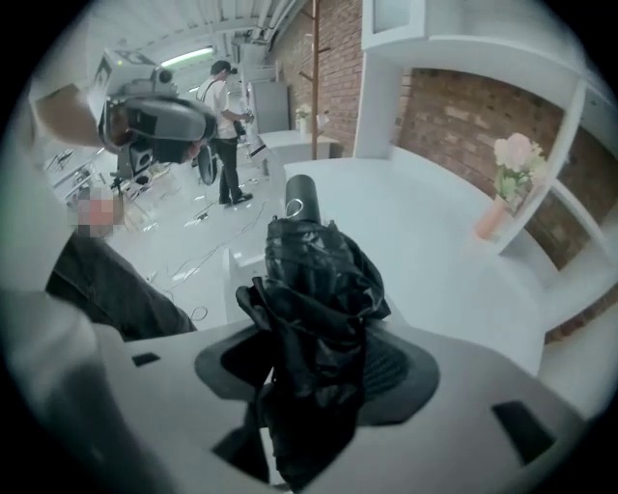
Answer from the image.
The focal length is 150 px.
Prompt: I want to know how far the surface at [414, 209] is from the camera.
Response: approx. 36.2 centimetres

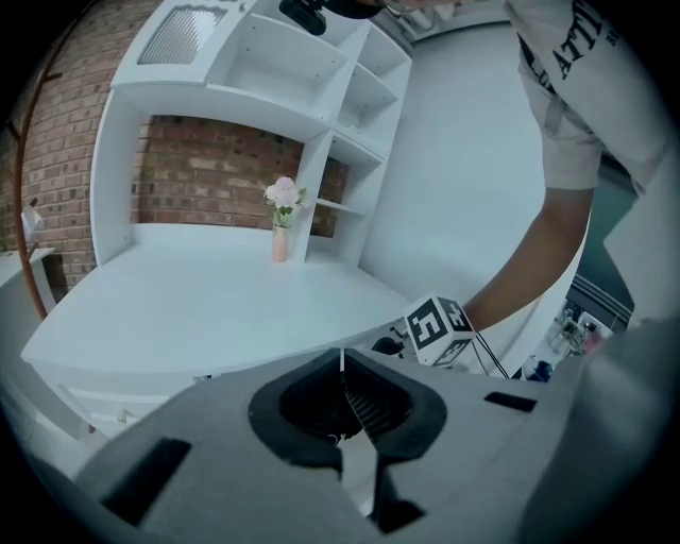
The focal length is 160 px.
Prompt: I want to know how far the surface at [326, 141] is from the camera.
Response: approx. 45.1 centimetres

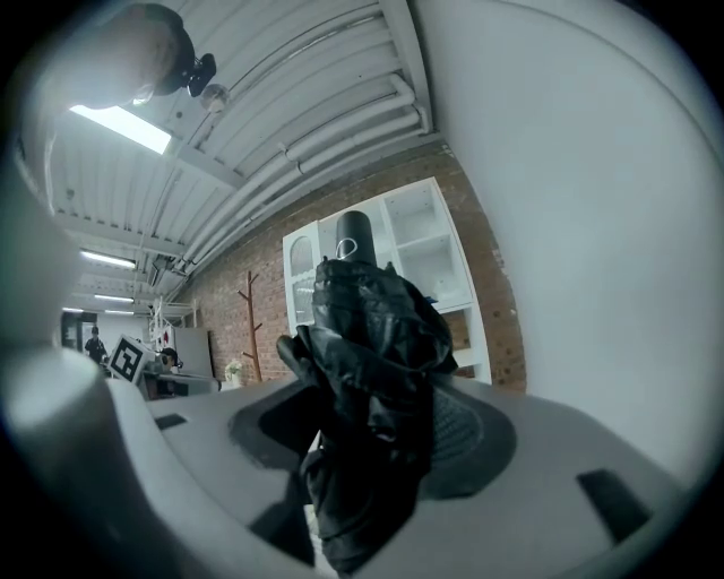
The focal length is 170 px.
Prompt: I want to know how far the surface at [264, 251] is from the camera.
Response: approx. 164.9 centimetres

